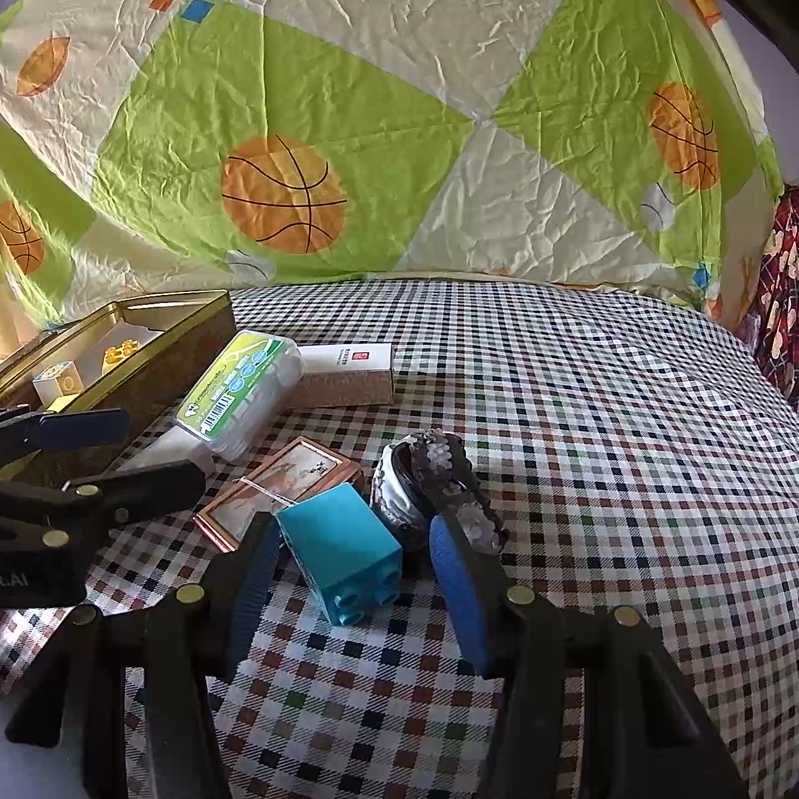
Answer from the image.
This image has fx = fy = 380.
From the image, the width of the teal toy block at (x=349, y=558) is estimated at 3.2 centimetres.
The camera is separated from the teal toy block at (x=349, y=558) by 11.7 centimetres.
